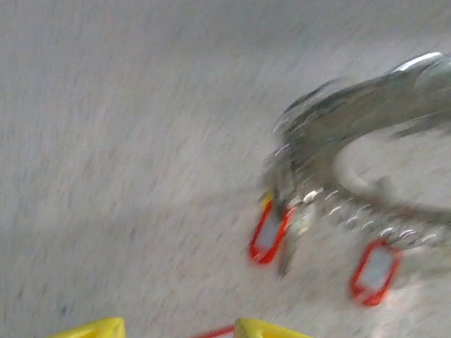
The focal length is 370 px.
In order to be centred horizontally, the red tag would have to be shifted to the left.
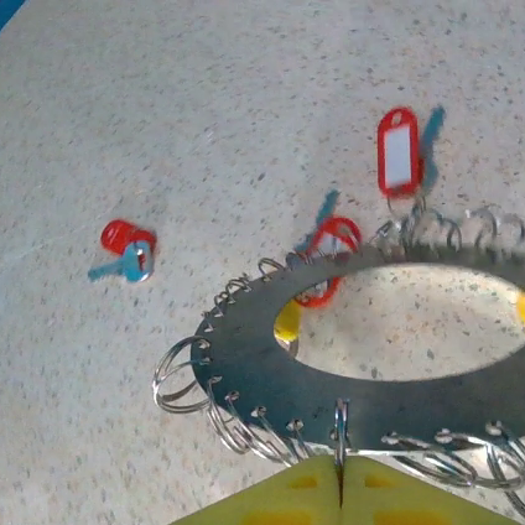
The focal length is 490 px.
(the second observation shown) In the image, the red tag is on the right.
